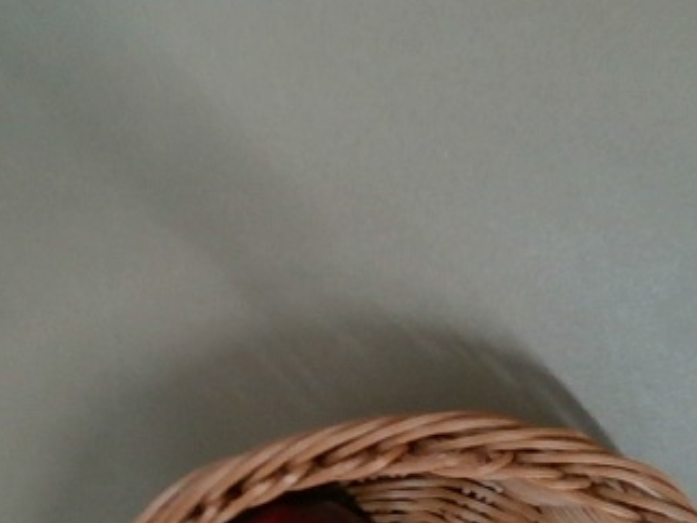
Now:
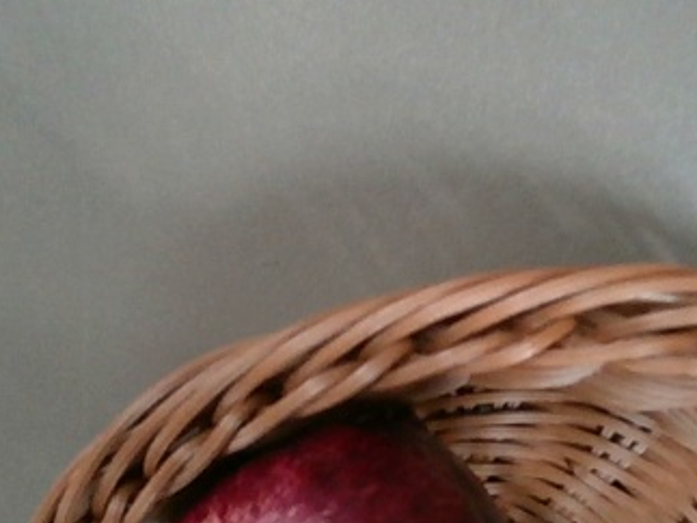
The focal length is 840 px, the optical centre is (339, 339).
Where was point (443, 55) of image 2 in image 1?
[346, 249]
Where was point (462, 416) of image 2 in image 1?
[371, 484]
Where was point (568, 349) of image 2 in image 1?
[405, 461]
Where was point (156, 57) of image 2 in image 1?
[158, 258]
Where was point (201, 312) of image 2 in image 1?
[195, 419]
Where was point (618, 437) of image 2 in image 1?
[473, 494]
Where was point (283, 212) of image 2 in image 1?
[246, 353]
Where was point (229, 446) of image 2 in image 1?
out of view
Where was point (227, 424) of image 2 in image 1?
[210, 512]
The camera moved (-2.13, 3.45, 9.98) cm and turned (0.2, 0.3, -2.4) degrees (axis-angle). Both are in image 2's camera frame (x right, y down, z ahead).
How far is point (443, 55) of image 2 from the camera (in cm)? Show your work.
In image 1: (346, 249)
Lens distortion: small
Without the rotation = (346, 249) rotated by (-0.2, -0.3, 2.4) degrees = (345, 252)
Disparity in y = 252 − 55 = 197 px
Pixels from centre = 252 − 339 = -87 px
Depth = (focal length × move down − pixels from centre × move ahead) ÷ disparity = (840 × 3.45 − (-87) × 9.98) ÷ 197 = (2898 − (-868.26)) ÷ 197 = 3766.26 ÷ 197 = 19.1 cm
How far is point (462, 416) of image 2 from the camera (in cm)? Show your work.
In image 1: (371, 484)
Lens distortion: small
Without the rotation = (371, 484) rotated by (-0.2, -0.3, 2.4) degrees = (360, 488)
Disparity in x = 360 − 462 = -102 px
Pixels from centre = 360 − 339 = 21 px
Depth = (focal length × move right − pixels from centre × move ahead) ÷ disparity = (840 × (-2.13) − 21 × 9.98) ÷ (-102) = (-1789.2 − 209.58) ÷ (-102) = -1998.78 ÷ (-102) = 19.6 cm
